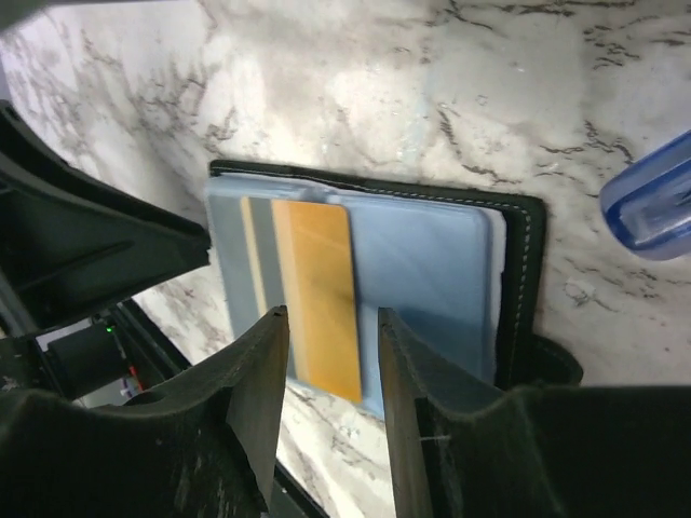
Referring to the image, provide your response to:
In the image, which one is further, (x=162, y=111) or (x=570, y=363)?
(x=162, y=111)

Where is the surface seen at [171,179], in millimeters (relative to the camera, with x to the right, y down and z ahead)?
(-108, -50, 257)

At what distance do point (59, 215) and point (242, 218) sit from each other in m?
0.082

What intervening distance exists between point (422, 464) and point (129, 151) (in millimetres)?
297

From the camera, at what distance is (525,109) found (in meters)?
0.107

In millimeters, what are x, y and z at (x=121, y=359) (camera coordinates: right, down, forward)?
(-226, 97, 418)

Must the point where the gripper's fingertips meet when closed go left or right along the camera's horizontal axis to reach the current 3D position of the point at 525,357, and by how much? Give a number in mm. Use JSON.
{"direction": "right", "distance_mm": 59}

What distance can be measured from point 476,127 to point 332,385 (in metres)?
0.120

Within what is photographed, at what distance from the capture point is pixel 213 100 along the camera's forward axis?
0.655ft

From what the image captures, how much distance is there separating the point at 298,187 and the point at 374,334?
63mm

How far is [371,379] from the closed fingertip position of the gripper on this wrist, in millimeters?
38

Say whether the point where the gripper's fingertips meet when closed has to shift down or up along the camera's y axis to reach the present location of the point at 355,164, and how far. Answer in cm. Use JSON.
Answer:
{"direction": "up", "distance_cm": 5.4}

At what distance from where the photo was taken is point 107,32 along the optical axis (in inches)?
9.91

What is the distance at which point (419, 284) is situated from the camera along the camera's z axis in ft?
0.450

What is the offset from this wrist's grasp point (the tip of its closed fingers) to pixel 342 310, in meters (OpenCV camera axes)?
(0.003, -0.001, 0.014)

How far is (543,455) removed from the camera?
0.031 metres

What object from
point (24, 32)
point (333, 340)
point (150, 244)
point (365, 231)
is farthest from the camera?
point (24, 32)

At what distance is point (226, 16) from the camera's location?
0.174 metres

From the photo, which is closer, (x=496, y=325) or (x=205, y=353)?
(x=496, y=325)

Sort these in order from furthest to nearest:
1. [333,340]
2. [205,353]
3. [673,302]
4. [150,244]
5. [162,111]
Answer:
[205,353] → [162,111] → [150,244] → [333,340] → [673,302]

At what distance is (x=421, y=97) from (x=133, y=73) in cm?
20.1

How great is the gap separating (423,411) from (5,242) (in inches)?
7.67

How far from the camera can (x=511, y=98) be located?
0.109m

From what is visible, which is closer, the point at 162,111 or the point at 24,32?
the point at 162,111

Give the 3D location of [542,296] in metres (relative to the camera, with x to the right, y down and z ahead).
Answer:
(0.055, 0.010, 0.120)

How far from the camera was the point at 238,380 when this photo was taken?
0.275 feet

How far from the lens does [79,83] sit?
31.0 cm
